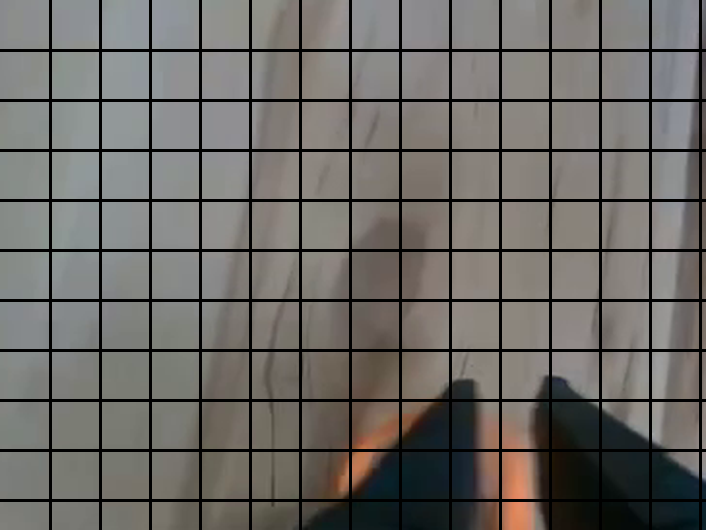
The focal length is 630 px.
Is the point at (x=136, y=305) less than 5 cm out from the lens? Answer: no
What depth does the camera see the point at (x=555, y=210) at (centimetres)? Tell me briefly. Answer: Estimated at 13.5 cm.
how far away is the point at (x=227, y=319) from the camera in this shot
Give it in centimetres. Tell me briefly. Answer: It's roughly 12.8 cm from the lens.
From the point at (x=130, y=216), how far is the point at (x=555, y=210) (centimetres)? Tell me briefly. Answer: 8.8 cm or so.
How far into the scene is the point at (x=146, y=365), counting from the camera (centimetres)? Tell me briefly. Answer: Depth: 12.6 cm.
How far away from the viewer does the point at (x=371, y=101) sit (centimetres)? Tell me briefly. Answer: Around 14.0 cm.
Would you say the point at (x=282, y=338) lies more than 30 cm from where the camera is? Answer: no
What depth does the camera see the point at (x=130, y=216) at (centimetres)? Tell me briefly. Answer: 13.3 cm from the camera.
